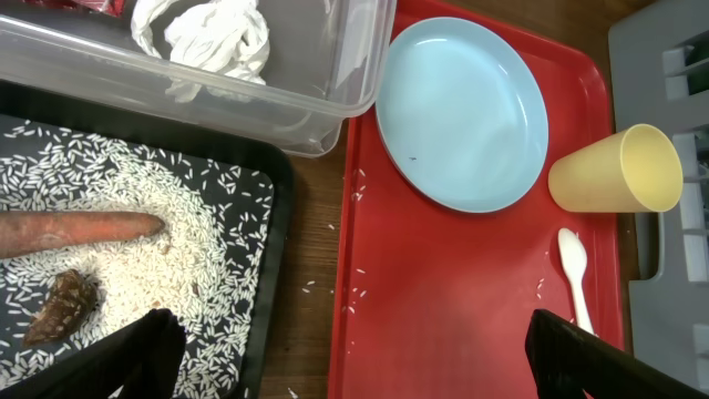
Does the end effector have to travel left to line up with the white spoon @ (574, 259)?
no
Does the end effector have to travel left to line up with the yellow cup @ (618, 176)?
no
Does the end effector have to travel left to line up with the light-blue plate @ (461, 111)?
no
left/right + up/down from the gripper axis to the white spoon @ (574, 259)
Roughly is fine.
The gripper should go 22 cm right and 14 cm down.
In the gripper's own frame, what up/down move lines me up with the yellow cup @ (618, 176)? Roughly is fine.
In the gripper's own frame, the vertical correction needed to align with the yellow cup @ (618, 176) is 4 cm down.
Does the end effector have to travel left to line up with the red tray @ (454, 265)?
no
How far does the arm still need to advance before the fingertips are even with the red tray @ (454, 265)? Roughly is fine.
The red tray @ (454, 265) is 19 cm ahead.
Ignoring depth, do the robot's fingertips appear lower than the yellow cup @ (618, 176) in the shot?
Yes.
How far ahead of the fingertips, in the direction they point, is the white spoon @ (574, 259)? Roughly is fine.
Around 22 cm forward.
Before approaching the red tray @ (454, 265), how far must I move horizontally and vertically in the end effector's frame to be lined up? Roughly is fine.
The alignment correction needed for the red tray @ (454, 265) in the gripper's own frame is 9 cm right and 12 cm down.
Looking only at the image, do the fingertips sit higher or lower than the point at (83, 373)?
The fingertips are higher in the image.
